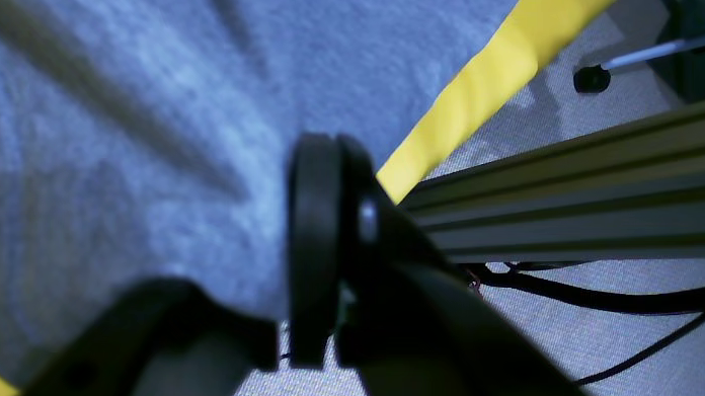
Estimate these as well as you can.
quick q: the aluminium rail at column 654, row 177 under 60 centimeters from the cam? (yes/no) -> yes
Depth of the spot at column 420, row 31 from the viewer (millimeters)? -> 266 millimeters
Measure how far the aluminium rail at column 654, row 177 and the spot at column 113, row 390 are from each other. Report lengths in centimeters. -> 28.8 centimeters
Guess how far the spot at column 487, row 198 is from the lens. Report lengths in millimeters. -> 381 millimeters
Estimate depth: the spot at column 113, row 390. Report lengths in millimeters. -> 61 millimeters
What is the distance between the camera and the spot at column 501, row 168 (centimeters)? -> 38.8 centimeters
